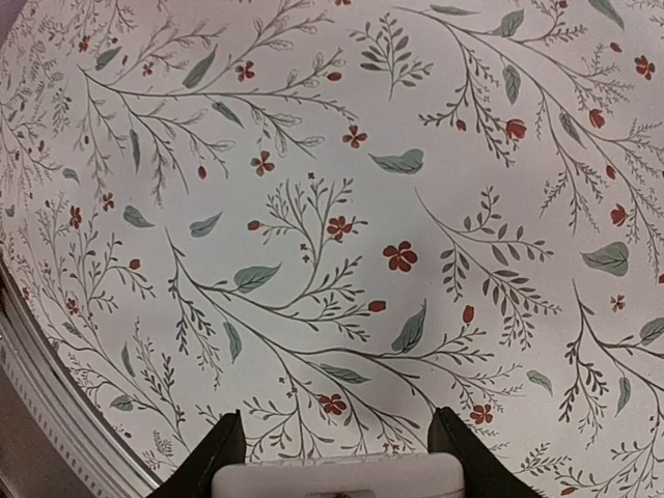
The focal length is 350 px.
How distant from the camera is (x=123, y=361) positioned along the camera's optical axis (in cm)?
23.4

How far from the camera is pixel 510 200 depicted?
168 millimetres

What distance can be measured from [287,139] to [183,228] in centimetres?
8.8

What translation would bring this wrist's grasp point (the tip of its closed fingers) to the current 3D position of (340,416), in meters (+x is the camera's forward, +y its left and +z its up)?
(0.103, -0.003, -0.049)

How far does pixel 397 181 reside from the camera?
18.1cm

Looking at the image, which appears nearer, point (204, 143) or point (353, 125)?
point (353, 125)

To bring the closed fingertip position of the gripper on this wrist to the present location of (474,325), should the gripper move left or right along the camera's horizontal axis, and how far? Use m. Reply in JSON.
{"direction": "right", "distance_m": 0.074}

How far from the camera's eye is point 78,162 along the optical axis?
0.773ft

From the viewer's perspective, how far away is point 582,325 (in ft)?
0.530

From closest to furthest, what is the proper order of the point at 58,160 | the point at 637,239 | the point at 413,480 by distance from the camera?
the point at 413,480 < the point at 637,239 < the point at 58,160

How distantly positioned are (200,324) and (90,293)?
114 mm

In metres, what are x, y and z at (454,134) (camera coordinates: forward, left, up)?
(0.173, -0.064, 0.059)

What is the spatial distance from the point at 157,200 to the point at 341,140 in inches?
5.08

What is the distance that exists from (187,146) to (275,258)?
94 millimetres

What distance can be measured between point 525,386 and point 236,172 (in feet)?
0.688

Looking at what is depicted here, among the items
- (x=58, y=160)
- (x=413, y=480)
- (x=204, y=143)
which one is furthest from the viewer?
(x=58, y=160)

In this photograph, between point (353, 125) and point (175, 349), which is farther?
point (175, 349)

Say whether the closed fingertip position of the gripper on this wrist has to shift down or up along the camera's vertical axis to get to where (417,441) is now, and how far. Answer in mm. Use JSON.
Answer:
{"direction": "down", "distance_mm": 64}

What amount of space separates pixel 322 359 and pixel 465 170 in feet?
0.428

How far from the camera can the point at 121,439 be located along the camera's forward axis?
0.245m

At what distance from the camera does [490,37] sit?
0.535ft

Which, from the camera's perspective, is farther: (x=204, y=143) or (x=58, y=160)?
(x=58, y=160)

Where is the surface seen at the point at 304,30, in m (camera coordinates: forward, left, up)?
(0.187, 0.018, 0.131)

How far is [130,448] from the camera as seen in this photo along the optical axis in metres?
0.244

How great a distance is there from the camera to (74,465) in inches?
10.69

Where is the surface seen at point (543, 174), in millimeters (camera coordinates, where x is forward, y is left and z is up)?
(163, -111, 38)

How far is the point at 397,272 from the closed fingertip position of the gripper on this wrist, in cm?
10.4
